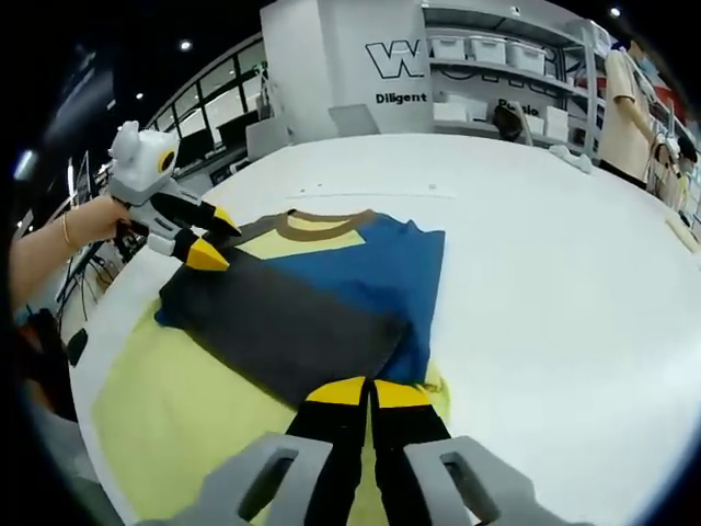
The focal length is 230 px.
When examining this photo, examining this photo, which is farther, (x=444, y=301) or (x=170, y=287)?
(x=170, y=287)

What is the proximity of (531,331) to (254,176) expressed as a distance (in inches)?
28.48

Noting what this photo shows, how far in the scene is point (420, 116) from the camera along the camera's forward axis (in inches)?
76.25

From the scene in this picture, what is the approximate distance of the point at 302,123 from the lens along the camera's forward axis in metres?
1.98

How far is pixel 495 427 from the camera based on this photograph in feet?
0.32

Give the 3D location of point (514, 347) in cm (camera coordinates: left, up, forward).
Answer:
(-10.5, -5.1, 13.2)

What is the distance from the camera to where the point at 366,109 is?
5.453ft

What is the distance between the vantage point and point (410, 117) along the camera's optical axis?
1.97 m

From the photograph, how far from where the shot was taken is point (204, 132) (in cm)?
192.4

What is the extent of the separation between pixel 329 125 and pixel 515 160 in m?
2.08

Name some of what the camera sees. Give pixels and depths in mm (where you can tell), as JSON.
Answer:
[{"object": "yellow template", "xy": [186, 416]}, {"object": "T-shirt", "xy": [329, 296], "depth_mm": 183}]

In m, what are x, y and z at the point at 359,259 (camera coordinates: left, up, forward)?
(0.004, 0.015, 0.219)

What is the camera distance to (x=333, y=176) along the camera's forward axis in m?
0.43

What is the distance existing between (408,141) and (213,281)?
0.67 m

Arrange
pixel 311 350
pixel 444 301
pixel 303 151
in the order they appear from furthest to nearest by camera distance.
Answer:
pixel 303 151
pixel 444 301
pixel 311 350

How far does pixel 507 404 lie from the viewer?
10.5 cm

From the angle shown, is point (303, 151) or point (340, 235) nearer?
point (340, 235)

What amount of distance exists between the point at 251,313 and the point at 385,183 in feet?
0.98
